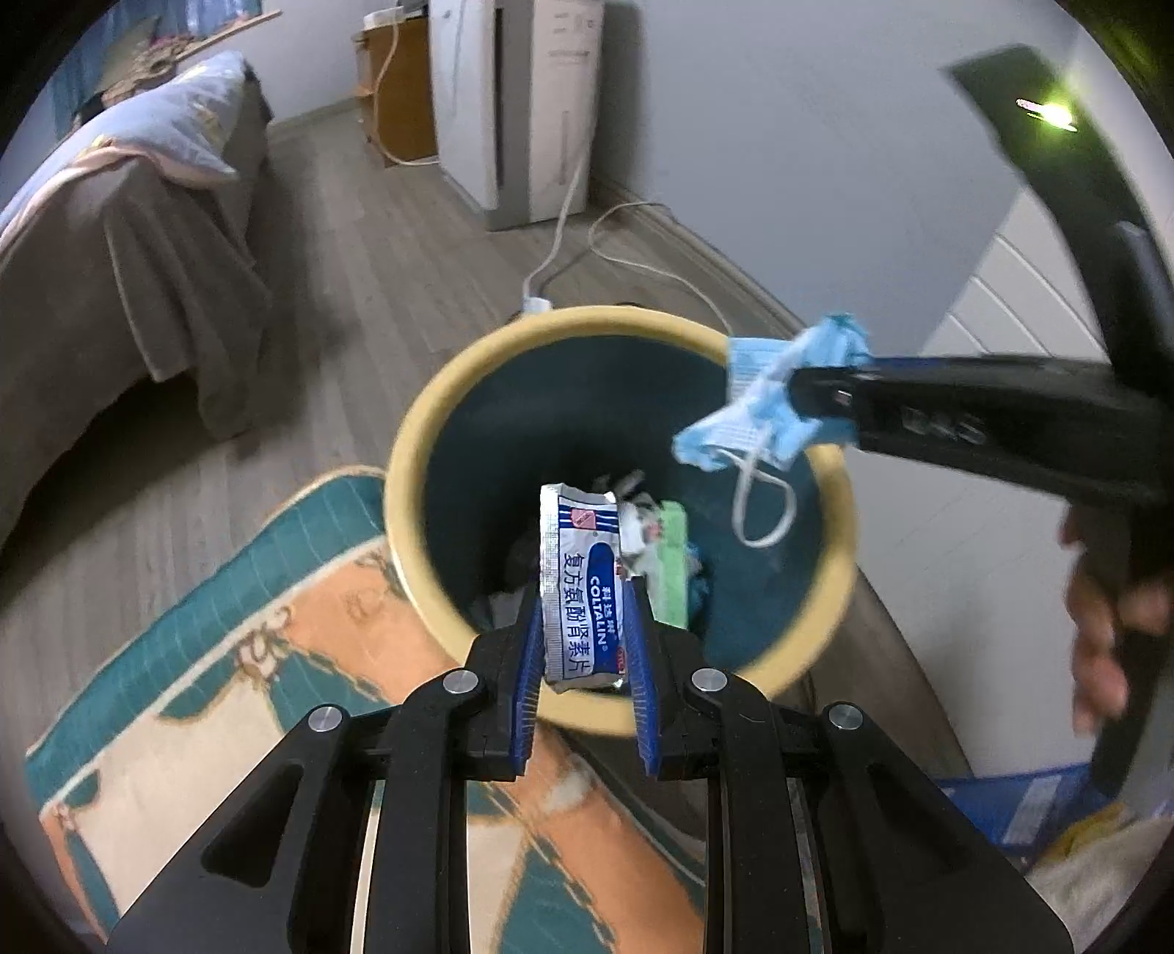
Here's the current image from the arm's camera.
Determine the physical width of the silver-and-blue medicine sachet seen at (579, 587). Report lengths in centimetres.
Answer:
2.2 centimetres.
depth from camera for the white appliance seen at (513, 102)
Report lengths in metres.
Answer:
0.567 metres.
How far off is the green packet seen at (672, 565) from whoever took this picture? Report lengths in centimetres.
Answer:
31.7 centimetres.
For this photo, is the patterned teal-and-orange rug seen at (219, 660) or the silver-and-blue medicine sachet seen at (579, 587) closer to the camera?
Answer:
The silver-and-blue medicine sachet.
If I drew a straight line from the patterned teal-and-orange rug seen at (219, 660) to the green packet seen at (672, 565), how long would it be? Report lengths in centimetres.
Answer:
30.1 centimetres.
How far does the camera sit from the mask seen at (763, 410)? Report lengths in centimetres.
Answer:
16.3 centimetres.
